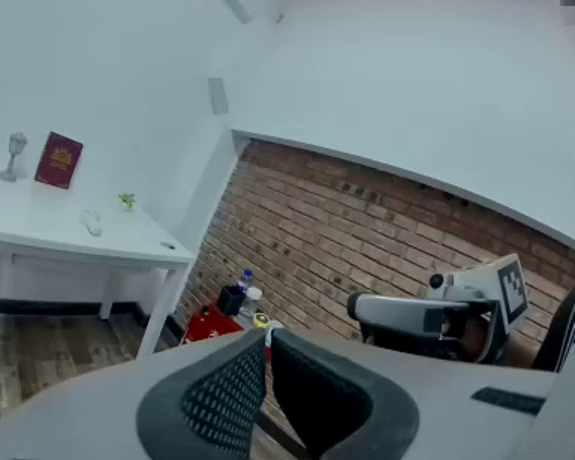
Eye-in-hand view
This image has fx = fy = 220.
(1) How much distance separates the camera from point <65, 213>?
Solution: 55.6 cm
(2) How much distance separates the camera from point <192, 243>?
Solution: 135.0 cm
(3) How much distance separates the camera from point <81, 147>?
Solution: 71.9 cm
